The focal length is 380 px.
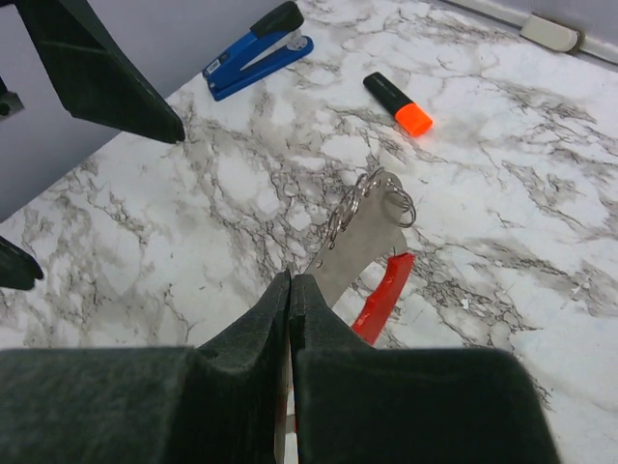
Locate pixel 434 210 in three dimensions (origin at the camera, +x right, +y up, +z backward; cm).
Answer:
(11.7, 2.2, -36.0)

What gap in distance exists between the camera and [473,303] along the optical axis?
314 mm

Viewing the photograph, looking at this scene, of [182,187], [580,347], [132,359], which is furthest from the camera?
[182,187]

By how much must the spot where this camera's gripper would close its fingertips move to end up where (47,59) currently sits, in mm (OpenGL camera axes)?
(-117, 100, -28)

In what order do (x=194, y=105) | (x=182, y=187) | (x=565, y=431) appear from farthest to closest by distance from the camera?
(x=194, y=105)
(x=182, y=187)
(x=565, y=431)

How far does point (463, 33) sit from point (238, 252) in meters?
0.38

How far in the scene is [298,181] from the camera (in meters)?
0.41

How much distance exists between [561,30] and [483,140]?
0.16 m

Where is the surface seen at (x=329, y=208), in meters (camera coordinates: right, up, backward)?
(0.019, 0.026, -0.385)

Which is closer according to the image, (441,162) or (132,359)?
(132,359)

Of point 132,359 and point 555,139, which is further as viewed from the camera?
point 555,139

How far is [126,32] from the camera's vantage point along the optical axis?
0.48 metres

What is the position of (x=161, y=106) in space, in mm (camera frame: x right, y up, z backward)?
(-70, 59, -177)

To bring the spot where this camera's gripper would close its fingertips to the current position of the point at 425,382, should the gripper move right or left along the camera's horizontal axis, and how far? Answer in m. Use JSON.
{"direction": "right", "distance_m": 0.017}

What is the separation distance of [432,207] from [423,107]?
130 mm

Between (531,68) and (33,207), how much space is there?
61.8 centimetres

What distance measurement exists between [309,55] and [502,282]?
372 mm

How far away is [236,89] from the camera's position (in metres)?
0.49

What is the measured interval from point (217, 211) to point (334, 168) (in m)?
0.13

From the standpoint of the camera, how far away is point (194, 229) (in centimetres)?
40.7

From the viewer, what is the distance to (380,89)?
1.411 feet

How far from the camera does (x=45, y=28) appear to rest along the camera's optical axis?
166mm

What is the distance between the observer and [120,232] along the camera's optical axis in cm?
42.6

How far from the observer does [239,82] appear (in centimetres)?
49.3

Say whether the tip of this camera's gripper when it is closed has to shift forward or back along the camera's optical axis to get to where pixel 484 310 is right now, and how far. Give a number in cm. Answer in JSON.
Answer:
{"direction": "forward", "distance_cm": 16.0}

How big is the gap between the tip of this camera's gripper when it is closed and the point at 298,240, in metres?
0.23

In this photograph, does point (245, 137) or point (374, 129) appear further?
point (245, 137)
